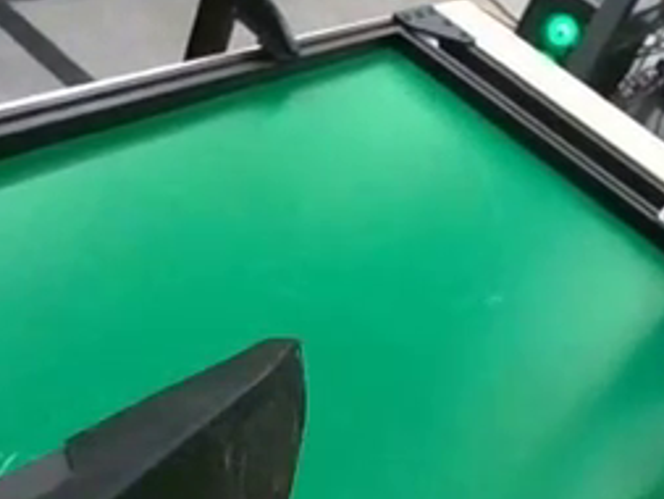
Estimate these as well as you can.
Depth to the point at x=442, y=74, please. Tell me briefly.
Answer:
Roughly 75.8cm.
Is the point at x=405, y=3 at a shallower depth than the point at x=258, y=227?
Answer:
No.
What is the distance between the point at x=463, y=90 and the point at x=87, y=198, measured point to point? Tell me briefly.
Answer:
Around 35.8cm.
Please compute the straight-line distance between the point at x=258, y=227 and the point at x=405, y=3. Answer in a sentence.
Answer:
That's roughly 261.9cm.
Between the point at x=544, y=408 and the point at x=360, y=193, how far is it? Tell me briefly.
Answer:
~20.1cm
